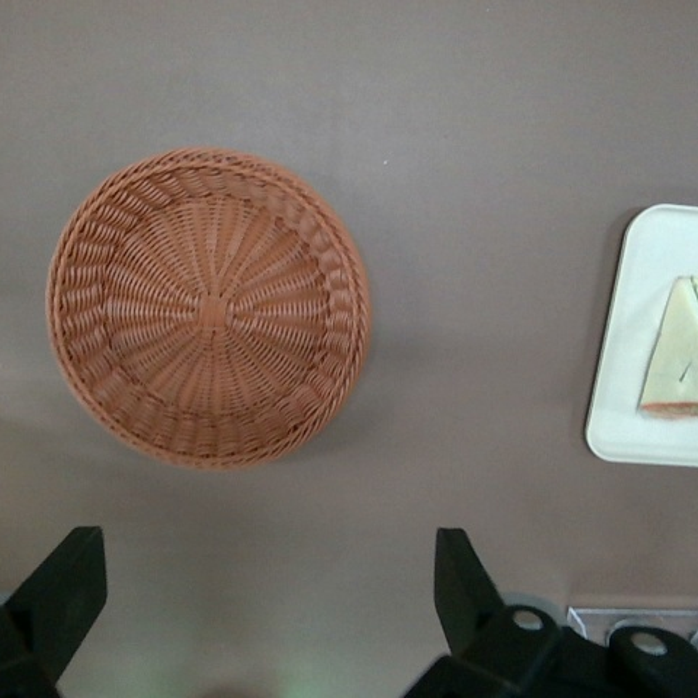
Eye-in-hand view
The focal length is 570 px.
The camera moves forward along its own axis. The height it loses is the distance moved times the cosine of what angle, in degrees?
13
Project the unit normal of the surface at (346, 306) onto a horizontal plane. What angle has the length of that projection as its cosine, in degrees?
30
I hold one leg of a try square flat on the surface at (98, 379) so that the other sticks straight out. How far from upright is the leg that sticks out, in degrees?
60
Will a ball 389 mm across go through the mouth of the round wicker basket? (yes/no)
No
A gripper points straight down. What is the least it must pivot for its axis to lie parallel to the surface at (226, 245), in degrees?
86
